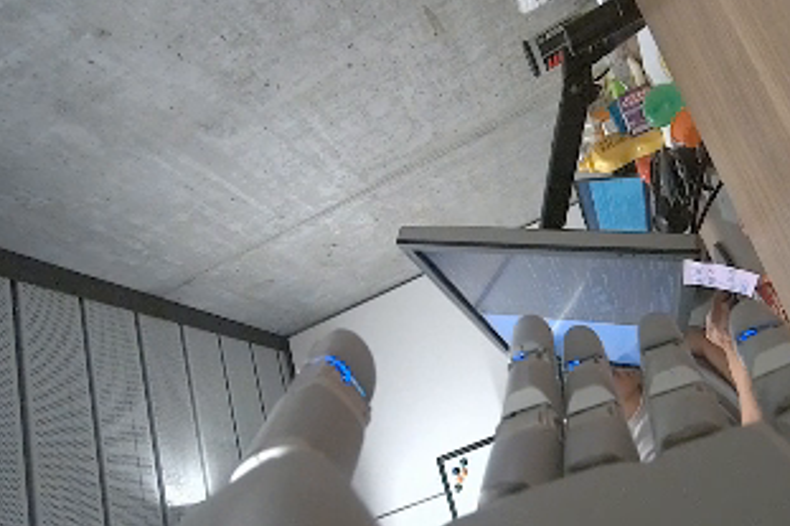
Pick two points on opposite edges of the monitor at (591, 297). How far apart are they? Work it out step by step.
Actual size ≈ 35.1 cm
Edge pixels: (446, 292), (695, 301)
Size in pixels = √((695 − 446)² + (301 − 292)²) = 249 px
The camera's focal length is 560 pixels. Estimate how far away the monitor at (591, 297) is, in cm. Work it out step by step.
Distance from the camera = focal length × actual size / size in pixels = 560 × 35.1 / 249 = 78.9 cm
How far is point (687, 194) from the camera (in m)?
1.11
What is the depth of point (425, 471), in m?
2.38
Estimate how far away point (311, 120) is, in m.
1.45
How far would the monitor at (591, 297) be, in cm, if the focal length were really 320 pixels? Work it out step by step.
Distance from the camera = focal length × actual size / size in pixels = 320 × 35.1 / 249 = 45.1 cm
